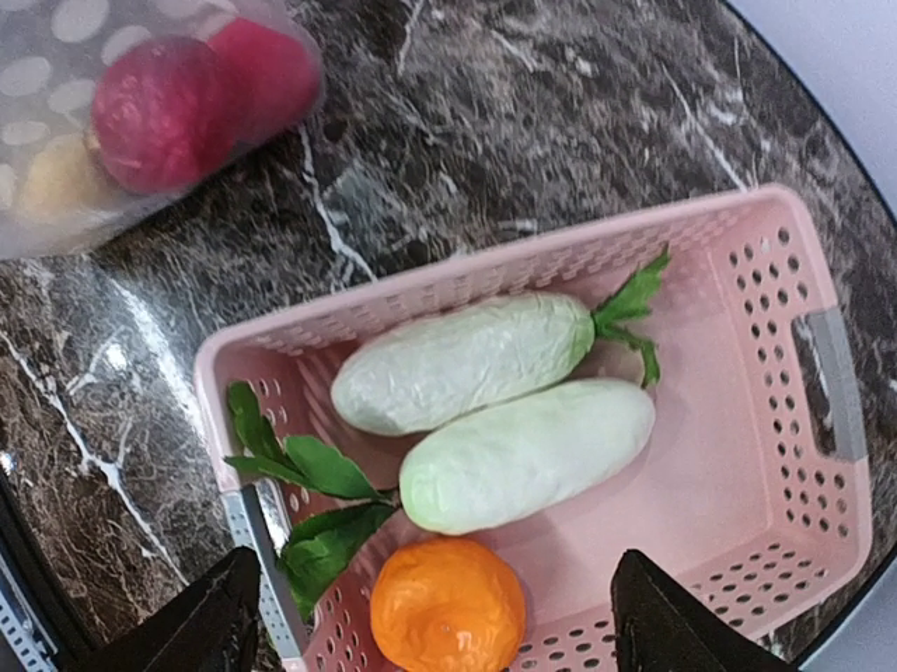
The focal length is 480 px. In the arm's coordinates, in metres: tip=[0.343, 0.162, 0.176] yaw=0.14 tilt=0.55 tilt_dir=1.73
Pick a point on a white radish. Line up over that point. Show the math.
White radish: pixel (515, 458)
Where the gripper would land: (440, 483)
Gap right in the image ≈ 0.033 m
Gap up in the image ≈ 0.011 m
Image right, in the arm's axes = (cos(yaw), sin(yaw)) = (cos(0.14), sin(0.14)) = (0.990, 0.140)
Image up, in the arm's axes = (-sin(yaw), cos(yaw)) = (-0.140, 0.990)
Move = gap right × image right + gap up × image up = 0.033 × (0.990, 0.140) + 0.011 × (-0.140, 0.990) = (0.031, 0.016) m
New position = tip + move = (0.343, 0.162) + (0.031, 0.016) = (0.374, 0.178) m
Length of the move = √(0.031² + 0.016²) = 0.035 m
Lined up already (within 0.02 m)? 0.035 ≥ 0.02, so no
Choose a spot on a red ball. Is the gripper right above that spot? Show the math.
Red ball: pixel (166, 101)
Where the gripper would land: (440, 483)
Gap right in the image ≈ -0.109 m
Gap up in the image ≈ 0.154 m
Image right, in the arm's axes = (cos(yaw), sin(yaw)) = (cos(0.14), sin(0.14)) = (0.990, 0.140)
Image up, in the arm's axes = (-sin(yaw), cos(yaw)) = (-0.140, 0.990)
Move = gap right × image right + gap up × image up = -0.109 × (0.990, 0.140) + 0.154 × (-0.140, 0.990) = (-0.129, 0.137) m
New position = tip + move = (0.343, 0.162) + (-0.129, 0.137) = (0.214, 0.299) m
Length of the move = √((-0.129)² + 0.137²) = 0.188 m
Lined up (within 0.02 m)? 0.188 ≥ 0.02, so no
